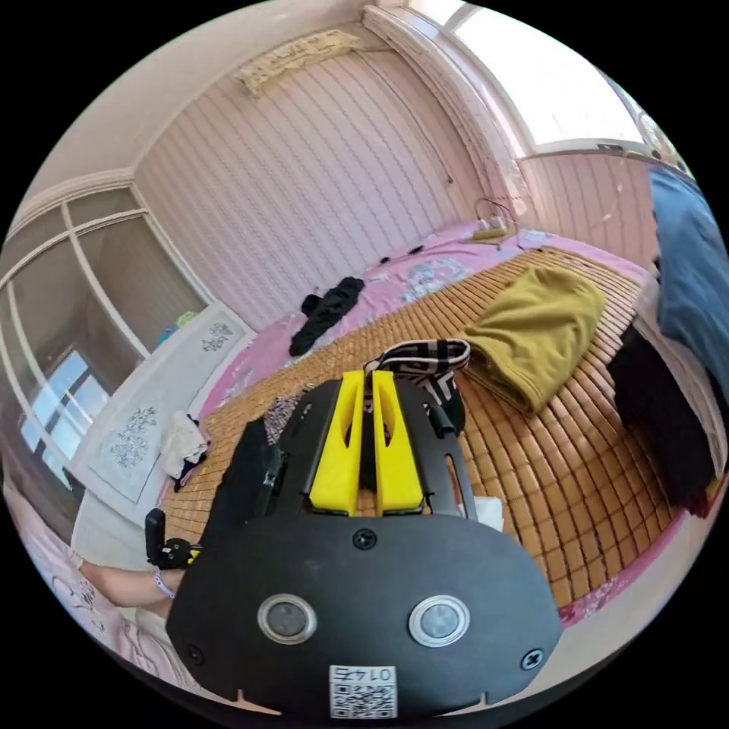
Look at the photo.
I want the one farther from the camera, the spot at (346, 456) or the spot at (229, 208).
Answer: The spot at (229, 208).
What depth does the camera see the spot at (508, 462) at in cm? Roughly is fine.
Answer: 23 centimeters.
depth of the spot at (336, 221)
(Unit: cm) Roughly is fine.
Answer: 134 centimeters.
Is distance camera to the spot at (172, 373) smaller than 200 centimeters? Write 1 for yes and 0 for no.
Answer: 1
